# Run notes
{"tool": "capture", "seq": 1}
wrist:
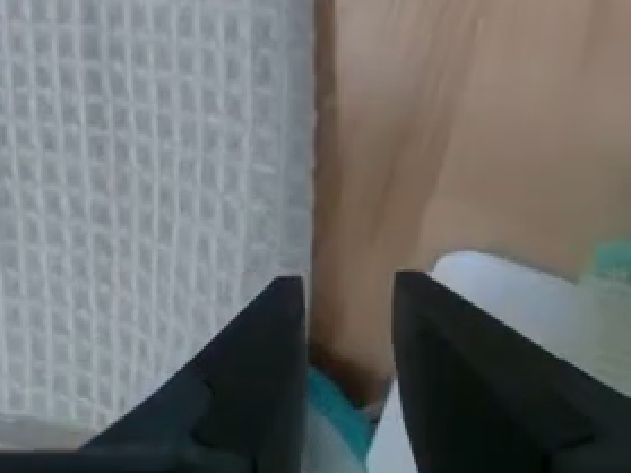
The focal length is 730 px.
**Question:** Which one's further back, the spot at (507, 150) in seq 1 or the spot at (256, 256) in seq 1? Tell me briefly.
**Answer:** That's the spot at (256, 256) in seq 1.

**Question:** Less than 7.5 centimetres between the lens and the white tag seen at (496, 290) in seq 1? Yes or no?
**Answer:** no

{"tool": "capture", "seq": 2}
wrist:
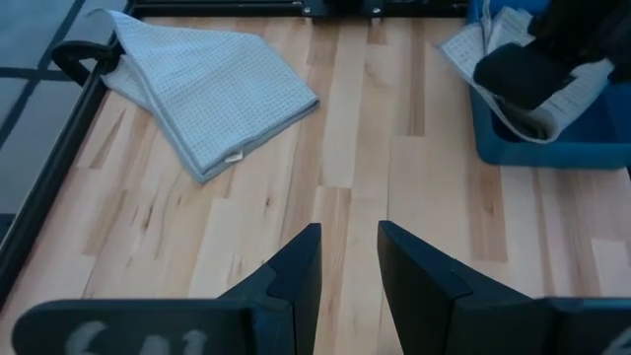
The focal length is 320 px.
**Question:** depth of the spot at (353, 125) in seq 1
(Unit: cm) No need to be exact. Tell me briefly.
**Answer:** That's 15 centimetres.

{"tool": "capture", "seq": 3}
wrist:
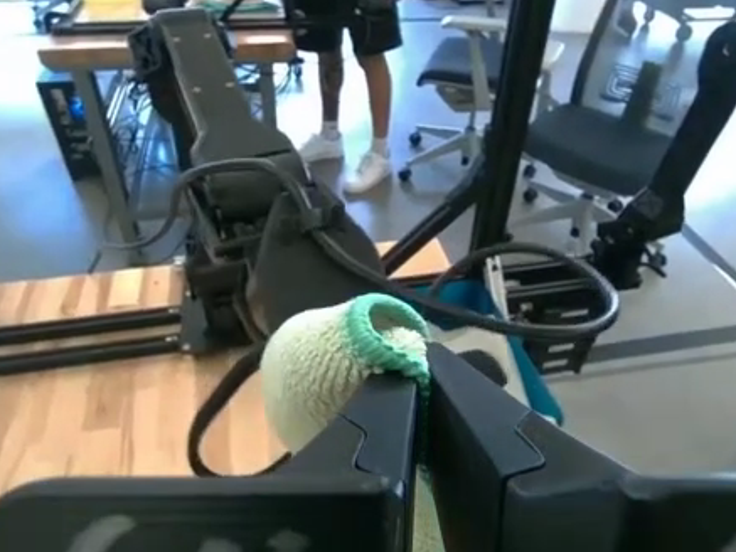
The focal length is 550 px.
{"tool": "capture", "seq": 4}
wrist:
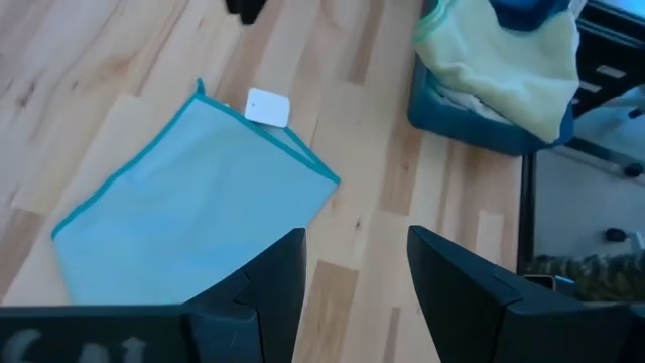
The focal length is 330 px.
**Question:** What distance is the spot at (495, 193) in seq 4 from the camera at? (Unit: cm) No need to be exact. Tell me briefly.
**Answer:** Somewhere near 41 centimetres.

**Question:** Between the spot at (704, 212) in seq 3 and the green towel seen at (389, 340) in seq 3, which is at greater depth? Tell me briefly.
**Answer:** It would be the spot at (704, 212) in seq 3.

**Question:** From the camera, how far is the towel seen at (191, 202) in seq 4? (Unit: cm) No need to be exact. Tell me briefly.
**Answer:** Approximately 34 centimetres.

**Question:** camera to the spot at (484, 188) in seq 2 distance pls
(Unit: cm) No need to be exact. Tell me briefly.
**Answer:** Somewhere near 38 centimetres.

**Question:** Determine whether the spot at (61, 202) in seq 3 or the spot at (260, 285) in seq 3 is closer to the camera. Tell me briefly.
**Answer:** It looks like the spot at (260, 285) in seq 3 is nearer.

